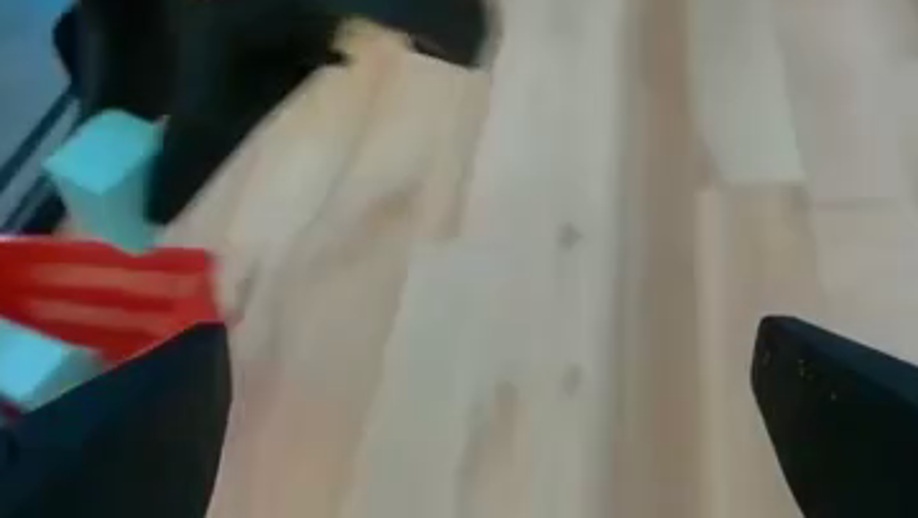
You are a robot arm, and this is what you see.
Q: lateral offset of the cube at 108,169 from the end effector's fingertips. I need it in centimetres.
left: 10.8 centimeters
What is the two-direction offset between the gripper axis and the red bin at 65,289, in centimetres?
left: 17.8 centimeters, down: 11.2 centimeters
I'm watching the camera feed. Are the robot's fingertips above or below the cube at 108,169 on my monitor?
below
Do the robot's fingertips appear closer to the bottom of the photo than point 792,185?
yes
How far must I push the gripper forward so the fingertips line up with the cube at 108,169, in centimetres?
approx. 15.2 centimeters
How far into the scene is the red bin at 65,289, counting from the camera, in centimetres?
approx. 39.1 centimeters
